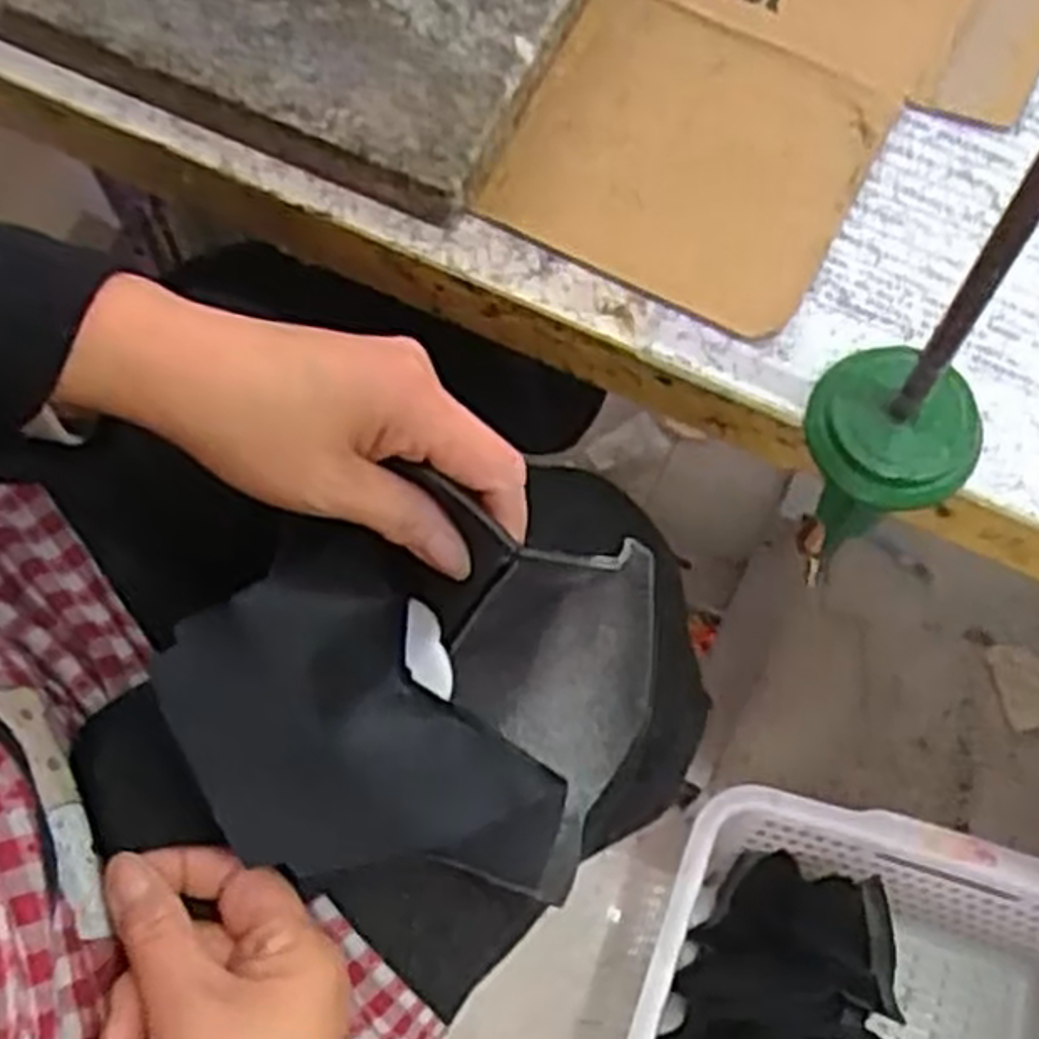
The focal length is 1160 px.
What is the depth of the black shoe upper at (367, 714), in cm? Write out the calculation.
Opposite edges: (92, 717), (636, 743)
Physical size ≈ 19.7 cm
Apparent size = √((636 − 92)² + (743 − 717)²) = 545 px
Distance = focal length × physical size ÷ apparent size = 1160 × 19.7 ÷ 545 = 41.9 cm
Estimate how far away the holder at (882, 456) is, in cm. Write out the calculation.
Opposite edges: (956, 370), (815, 565)
Physical size ≈ 9.0 cm
Apparent size = √((956 − 815)² + (565 − 370)²) = 241 px
Distance = focal length × physical size ÷ apparent size = 1160 × 9.0 ÷ 241 = 43.3 cm
